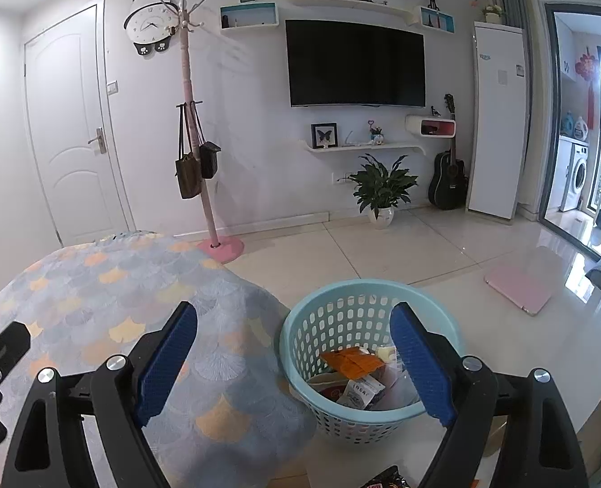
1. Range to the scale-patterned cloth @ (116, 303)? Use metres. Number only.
0.336
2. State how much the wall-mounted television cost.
Can't tell from the photo.
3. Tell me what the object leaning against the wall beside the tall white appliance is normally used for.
It is a guitar, which is normally used for playing music.
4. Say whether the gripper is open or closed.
The gripper is open.
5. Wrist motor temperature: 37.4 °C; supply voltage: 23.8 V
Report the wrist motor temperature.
37.4 °C
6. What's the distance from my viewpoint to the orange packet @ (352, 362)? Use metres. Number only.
0.445
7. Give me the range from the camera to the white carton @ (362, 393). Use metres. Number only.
0.398
